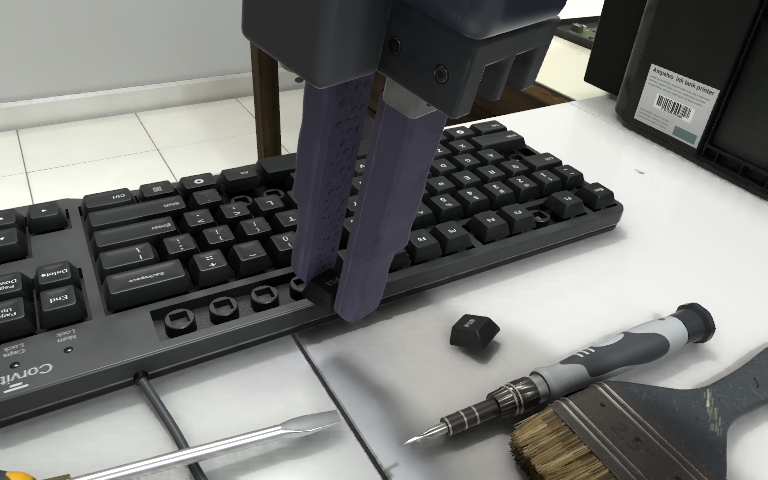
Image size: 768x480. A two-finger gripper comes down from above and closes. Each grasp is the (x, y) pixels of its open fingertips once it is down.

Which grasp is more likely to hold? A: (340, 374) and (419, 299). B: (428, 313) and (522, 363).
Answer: B

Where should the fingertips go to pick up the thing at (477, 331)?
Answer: [[435, 318], [512, 358]]

